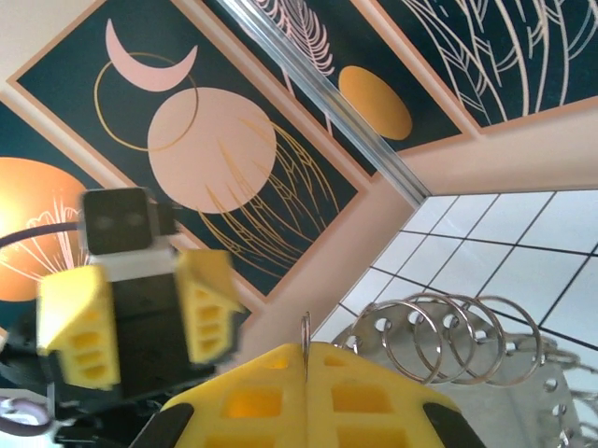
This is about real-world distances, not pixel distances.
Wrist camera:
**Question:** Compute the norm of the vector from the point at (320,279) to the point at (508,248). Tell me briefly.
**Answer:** 0.398 meters or so.

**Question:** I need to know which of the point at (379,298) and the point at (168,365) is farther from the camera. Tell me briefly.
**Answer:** The point at (379,298), by depth.

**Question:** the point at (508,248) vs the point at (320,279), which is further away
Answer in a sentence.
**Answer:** My answer is the point at (320,279).

